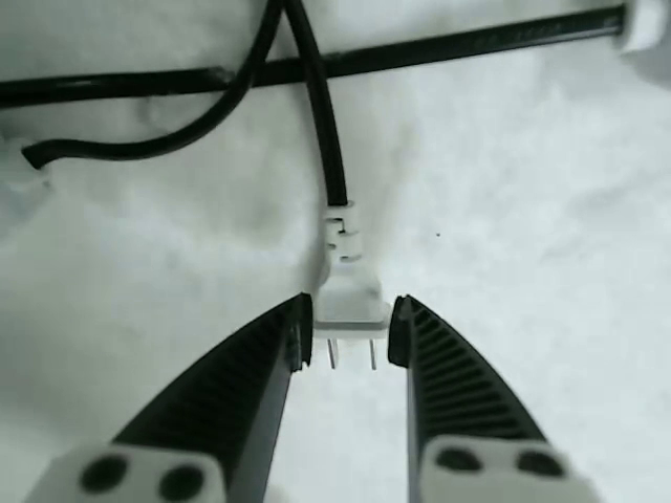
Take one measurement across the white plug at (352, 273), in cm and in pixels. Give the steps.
Physical span ≈ 3.8 cm
Opposite edges: (352, 201), (352, 339)
Span in pixels = 339 - 201 = 138 px
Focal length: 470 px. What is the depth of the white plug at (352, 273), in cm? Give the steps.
Distance = focal length * physical span / span in pixels = 470 * 3.8 / 138 = 12.9 cm
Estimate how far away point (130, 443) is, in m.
0.081
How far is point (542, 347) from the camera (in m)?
0.150
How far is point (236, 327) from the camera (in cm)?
15.3
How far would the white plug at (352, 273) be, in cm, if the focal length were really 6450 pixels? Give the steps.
Distance = focal length * physical span / span in pixels = 6450 * 3.8 / 138 = 177.6 cm
